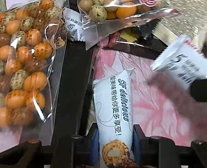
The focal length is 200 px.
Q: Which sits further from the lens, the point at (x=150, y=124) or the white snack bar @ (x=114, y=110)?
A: The point at (x=150, y=124), I'd say.
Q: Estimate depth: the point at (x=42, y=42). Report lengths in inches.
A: Its depth is about 6.9 in.
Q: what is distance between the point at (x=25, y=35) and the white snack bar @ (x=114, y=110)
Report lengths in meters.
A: Around 0.110 m.
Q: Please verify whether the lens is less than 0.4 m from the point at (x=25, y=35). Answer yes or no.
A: Yes
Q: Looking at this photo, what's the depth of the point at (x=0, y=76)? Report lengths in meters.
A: About 0.160 m.
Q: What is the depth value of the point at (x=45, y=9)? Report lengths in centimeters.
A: The point at (x=45, y=9) sits about 18.5 cm away.
